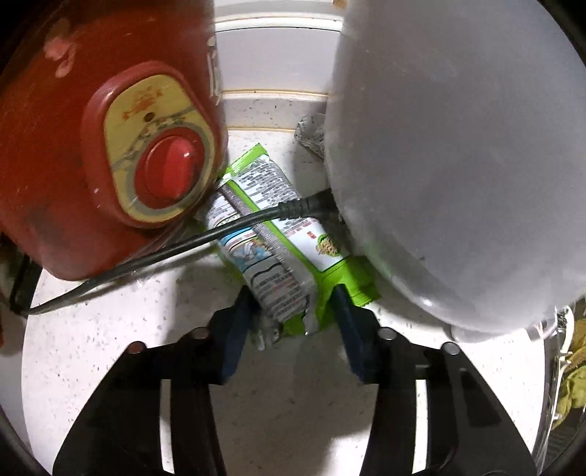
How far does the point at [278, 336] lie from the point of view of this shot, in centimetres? Somewhere near 12.5 cm.
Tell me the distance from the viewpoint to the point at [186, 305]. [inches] 5.4 in from the camera.
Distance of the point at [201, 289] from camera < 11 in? Yes
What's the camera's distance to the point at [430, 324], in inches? The depth is 5.4 in.
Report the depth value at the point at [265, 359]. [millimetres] The point at [265, 359] sits about 122 mm away.
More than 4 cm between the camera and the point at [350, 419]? Yes
